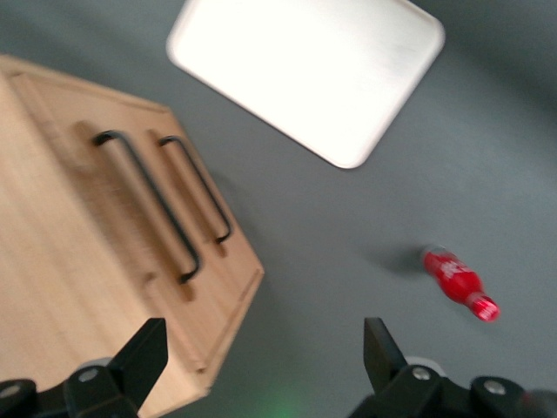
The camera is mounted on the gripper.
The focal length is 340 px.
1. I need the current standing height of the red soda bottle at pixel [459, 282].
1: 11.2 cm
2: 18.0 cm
2: 18.0 cm
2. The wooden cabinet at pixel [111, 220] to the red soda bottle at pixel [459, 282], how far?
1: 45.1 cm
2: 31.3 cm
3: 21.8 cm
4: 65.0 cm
1: 45.1 cm
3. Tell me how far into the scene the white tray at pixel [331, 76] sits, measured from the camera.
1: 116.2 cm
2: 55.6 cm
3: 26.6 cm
2: 55.6 cm
